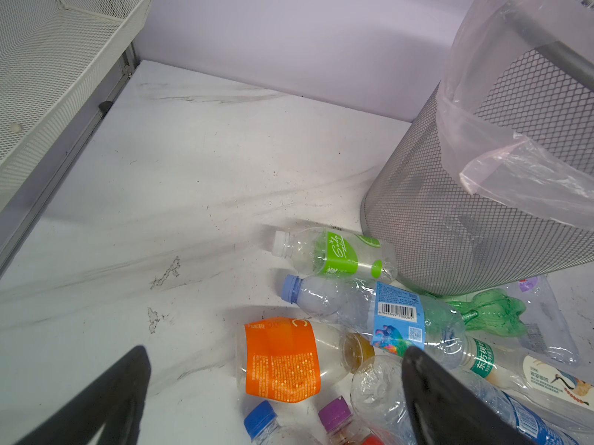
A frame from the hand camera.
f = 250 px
The spot at (407, 256) — depth? 14.4 inches.
What is the distance between the spot at (182, 424) and the spot at (299, 257), measured point to point? About 8.1 inches apart.
Let me check the distance from the spot at (453, 114) to the spot at (335, 23). approx 14.6 inches
how far apart the spot at (294, 376) and the spot at (360, 431) Around 3.3 inches.
In this picture, how far from the camera is the spot at (335, 23)? Close to 18.8 inches.
What distance is the spot at (182, 424) from the camera at? Roughly 9.7 inches.
Can you see whether the spot at (294, 376) or the spot at (299, 257) is farther from the camera? Probably the spot at (299, 257).
